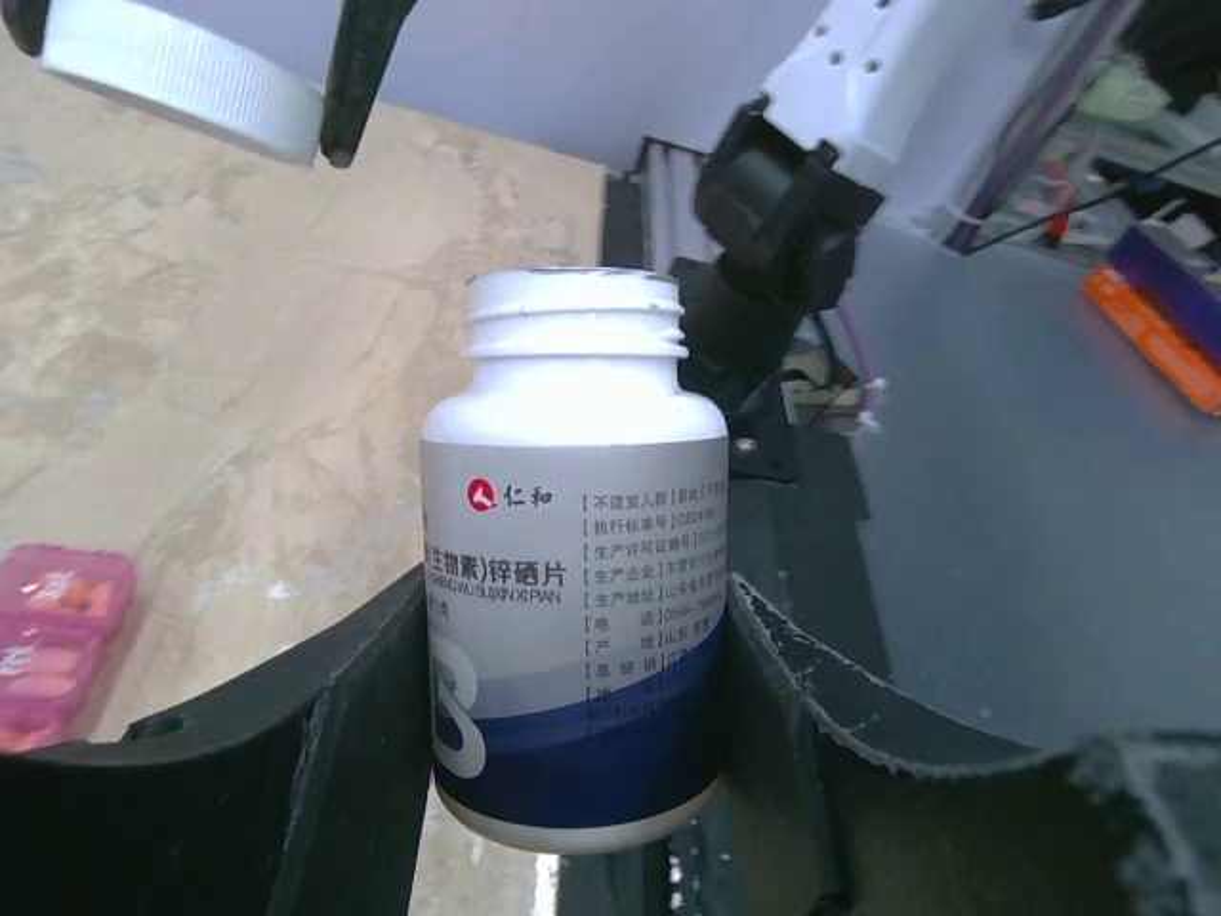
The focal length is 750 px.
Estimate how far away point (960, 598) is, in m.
0.394
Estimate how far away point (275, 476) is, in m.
0.333
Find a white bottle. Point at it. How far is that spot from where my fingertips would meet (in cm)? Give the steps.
Where the fingertips would meet: pixel (581, 587), depth: about 14.8 cm
White bottle: pixel (575, 476), depth: about 10.3 cm
Forward = object depth - fingertip depth = 10.3 - 14.8 = -4.5 cm
Right of the fingertips: about 0.2 cm
Down from the fingertips: about -2.3 cm
Straight-line distance = sqrt(forward^2 + right^2 + down^2) = sqrt((-4.5)^2 + 0.2^2 + (-2.3)^2) = 5.1 cm
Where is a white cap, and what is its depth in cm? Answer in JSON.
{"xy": [121, 48], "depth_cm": 9.8}
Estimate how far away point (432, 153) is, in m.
0.557
